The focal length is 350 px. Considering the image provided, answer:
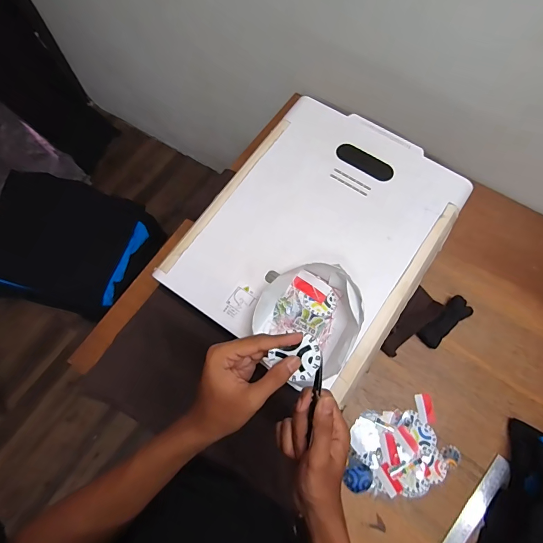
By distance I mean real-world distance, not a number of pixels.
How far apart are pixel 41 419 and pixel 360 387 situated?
142.3 cm

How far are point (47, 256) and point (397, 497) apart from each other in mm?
1253

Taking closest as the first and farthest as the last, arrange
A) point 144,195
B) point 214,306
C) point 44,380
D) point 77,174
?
1. point 214,306
2. point 44,380
3. point 77,174
4. point 144,195

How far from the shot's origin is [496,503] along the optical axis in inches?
25.20

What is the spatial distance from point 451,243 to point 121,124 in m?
1.890

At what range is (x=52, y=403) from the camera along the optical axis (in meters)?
1.485

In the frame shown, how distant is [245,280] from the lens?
622 millimetres

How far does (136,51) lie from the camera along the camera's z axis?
1808 mm

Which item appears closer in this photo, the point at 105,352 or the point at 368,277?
the point at 368,277

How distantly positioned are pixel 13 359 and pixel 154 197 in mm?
999

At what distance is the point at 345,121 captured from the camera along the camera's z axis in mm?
733

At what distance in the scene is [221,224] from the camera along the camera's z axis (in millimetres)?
660

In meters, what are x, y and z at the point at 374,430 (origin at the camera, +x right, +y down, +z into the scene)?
(0.204, 0.315, 0.688)

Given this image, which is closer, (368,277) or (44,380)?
(368,277)

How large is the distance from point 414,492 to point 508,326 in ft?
1.302

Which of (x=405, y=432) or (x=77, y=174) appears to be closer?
(x=405, y=432)

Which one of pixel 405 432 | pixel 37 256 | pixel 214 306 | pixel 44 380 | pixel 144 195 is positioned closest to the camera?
pixel 214 306

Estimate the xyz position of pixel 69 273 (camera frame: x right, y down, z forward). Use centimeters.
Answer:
(-74.4, 0.8, 128.0)

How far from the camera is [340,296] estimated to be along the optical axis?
60.2 cm

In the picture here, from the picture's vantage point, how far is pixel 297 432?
0.384m

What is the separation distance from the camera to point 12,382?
1.473 metres

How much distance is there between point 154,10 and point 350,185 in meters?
1.591

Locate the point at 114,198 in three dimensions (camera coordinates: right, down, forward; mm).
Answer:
(-563, -260, 1245)
